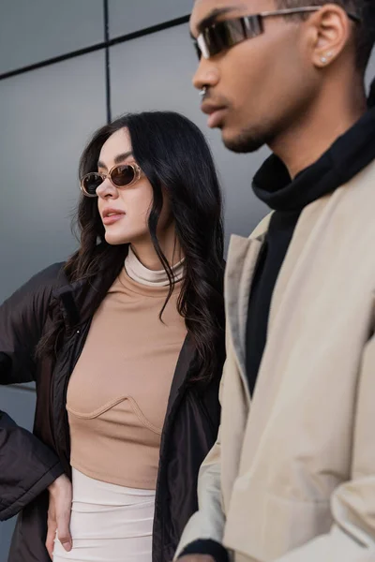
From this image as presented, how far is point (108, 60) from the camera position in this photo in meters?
2.43

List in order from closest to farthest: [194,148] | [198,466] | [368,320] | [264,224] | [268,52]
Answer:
[368,320] → [268,52] → [264,224] → [198,466] → [194,148]

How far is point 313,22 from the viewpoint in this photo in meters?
0.76

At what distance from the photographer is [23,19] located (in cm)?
276

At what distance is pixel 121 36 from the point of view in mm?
2365

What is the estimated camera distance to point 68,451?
4.75ft

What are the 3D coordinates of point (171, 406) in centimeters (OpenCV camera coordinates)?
(-4, 30, 129)

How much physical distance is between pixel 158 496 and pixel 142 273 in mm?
605

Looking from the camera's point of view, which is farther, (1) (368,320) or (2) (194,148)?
(2) (194,148)

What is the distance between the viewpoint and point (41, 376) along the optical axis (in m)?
1.52

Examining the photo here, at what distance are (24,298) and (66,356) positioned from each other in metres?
0.23

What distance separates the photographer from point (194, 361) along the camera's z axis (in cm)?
134

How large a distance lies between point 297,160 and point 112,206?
765 millimetres

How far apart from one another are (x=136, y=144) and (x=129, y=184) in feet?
0.41

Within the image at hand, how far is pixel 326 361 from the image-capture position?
63cm

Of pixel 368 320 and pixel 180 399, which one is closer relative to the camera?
pixel 368 320

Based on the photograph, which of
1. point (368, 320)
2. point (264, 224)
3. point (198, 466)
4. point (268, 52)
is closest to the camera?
point (368, 320)

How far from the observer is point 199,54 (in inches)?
34.0

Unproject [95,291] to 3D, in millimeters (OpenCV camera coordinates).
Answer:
(-265, 31, 1544)

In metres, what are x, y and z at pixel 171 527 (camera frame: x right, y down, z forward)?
(-0.04, 0.59, 1.28)

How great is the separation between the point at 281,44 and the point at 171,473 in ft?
3.21

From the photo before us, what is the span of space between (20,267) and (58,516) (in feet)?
5.79

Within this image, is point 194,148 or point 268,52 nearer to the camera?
point 268,52
